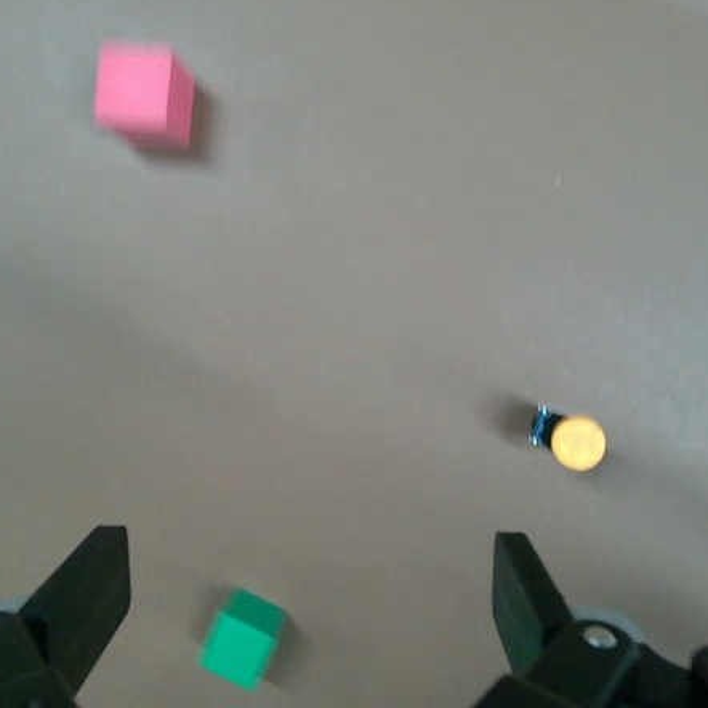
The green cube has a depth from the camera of 498 millimeters.
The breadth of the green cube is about 54 millimeters.
